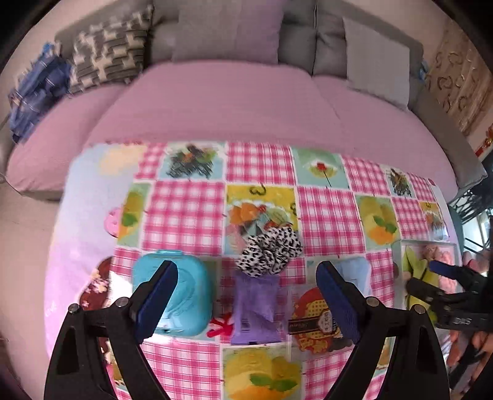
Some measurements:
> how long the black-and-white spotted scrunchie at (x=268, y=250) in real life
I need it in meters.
0.087
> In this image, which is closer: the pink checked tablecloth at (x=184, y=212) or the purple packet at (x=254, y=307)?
purple packet
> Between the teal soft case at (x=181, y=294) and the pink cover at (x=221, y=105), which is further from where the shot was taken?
pink cover
